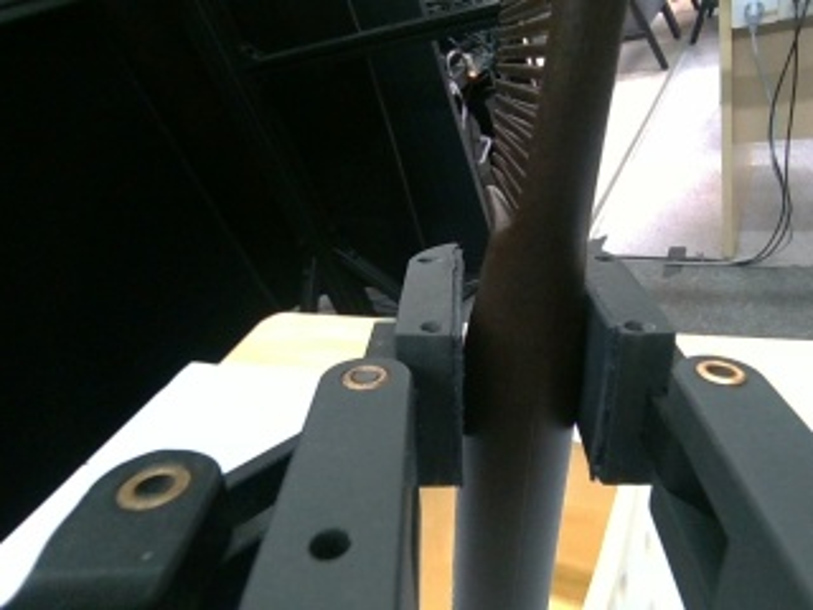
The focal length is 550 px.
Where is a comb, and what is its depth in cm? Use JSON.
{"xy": [557, 191], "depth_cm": 8.1}
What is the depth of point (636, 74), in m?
2.963
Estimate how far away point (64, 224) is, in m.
0.966
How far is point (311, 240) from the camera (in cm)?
139.5
